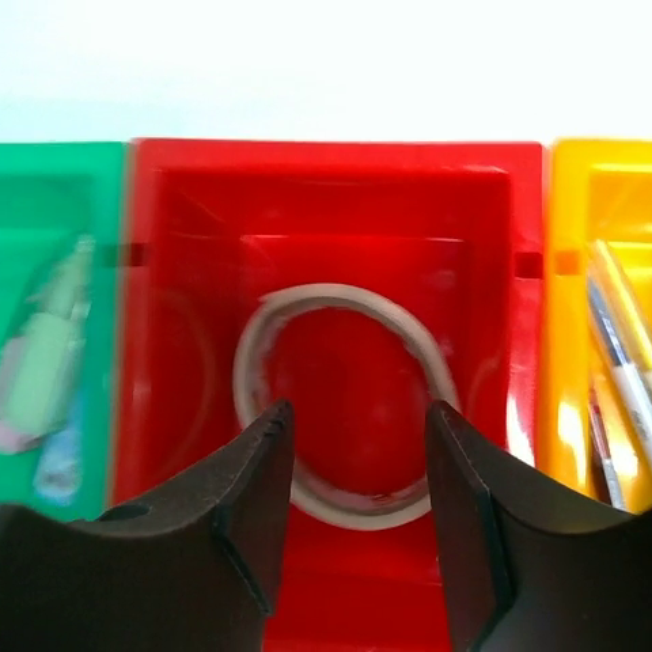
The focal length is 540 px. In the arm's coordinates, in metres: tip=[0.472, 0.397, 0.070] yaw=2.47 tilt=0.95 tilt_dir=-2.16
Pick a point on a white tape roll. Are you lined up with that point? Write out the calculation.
White tape roll: pixel (334, 505)
Going straight down, the gripper lands at: (381, 404)
Gap right in the picture ~ -0.018 m
Gap up in the picture ~ -0.039 m
Picture right, in the arm's axes = (cos(yaw), sin(yaw)) = (cos(2.47), sin(2.47)) = (-0.783, 0.622)
Picture up, in the arm's axes = (-sin(yaw), cos(yaw)) = (-0.622, -0.783)
Move = gap right * picture right + gap up * picture up = -0.018 * (-0.783, 0.622) + (-0.039) * (-0.622, -0.783) = (0.038, 0.019) m
Target = tip + move = (0.472, 0.397) + (0.038, 0.019) = (0.510, 0.416) m
Length of the move = sqrt(0.038**2 + 0.019**2) = 0.042 m
Lined up (within 0.02 m)? 0.042 >= 0.02, so no
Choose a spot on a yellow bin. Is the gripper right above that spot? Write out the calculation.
Yellow bin: pixel (621, 193)
Going straight down, the gripper lands at: (381, 404)
Gap right in the picture ~ 0.077 m
Gap up in the picture ~ 0.062 m
Picture right, in the arm's axes = (cos(yaw), sin(yaw)) = (cos(2.47), sin(2.47)) = (-0.783, 0.622)
Picture up, in the arm's axes = (-sin(yaw), cos(yaw)) = (-0.622, -0.783)
Move = gap right * picture right + gap up * picture up = 0.077 * (-0.783, 0.622) + 0.062 * (-0.622, -0.783) = (-0.099, -0.001) m
Target = tip + move = (0.472, 0.397) + (-0.099, -0.001) = (0.373, 0.396) m
Length of the move = sqrt((-0.099)**2 + (-0.001)**2) = 0.099 m
Lined up (within 0.02 m)? 0.099 >= 0.02, so no
